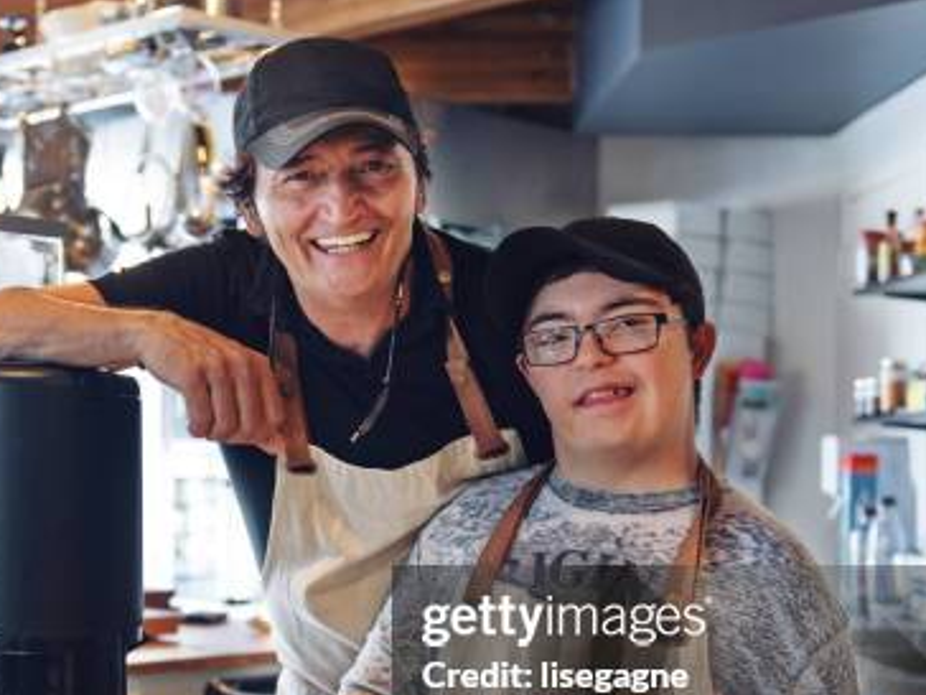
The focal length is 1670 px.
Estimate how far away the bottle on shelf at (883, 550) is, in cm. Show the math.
Endpoints: (894, 495), (865, 605)
Physical span ≈ 35.4 cm
Span in pixels = √((894 - 865)² + (605 - 495)²) = 114 px
Distance = focal length × physical span / span in pixels = 1670 × 35.4 / 114 = 518.6 cm
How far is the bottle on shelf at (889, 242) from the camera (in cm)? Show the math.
Endpoints: (893, 209), (886, 282)
Physical span ≈ 22.5 cm
Span in pixels = √((893 - 886)² + (282 - 209)²) = 73 px
Distance = focal length × physical span / span in pixels = 1670 × 22.5 / 73 = 514.7 cm
